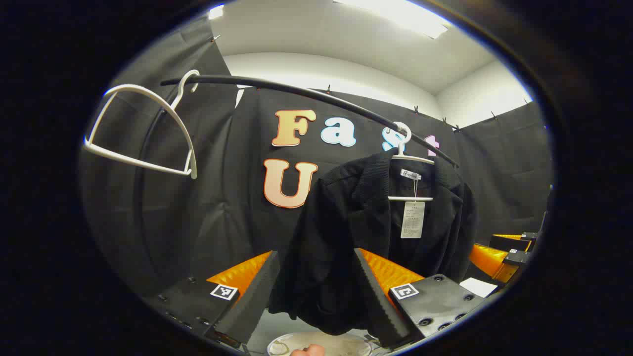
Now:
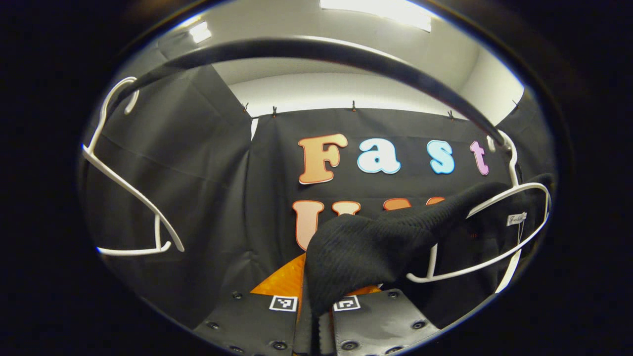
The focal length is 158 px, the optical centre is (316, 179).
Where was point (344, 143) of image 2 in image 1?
[313, 118]
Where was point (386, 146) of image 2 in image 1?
[347, 124]
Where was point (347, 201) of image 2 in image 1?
[308, 163]
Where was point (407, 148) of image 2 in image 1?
[365, 129]
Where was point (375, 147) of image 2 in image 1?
[337, 124]
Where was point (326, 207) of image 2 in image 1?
[290, 166]
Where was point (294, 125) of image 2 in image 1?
[274, 98]
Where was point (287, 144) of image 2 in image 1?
[265, 113]
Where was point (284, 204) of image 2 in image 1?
[257, 161]
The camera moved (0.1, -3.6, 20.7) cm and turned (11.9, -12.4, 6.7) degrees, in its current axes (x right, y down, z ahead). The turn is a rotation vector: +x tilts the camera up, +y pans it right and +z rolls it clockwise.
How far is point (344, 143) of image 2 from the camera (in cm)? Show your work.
Same point in image 1: (313, 118)
Lens distortion: too large to triangulate
Depth ≈ 90.4 cm
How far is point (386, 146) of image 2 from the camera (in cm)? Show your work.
Same point in image 1: (347, 124)
Lens distortion: too large to triangulate
Depth ≈ 86.5 cm
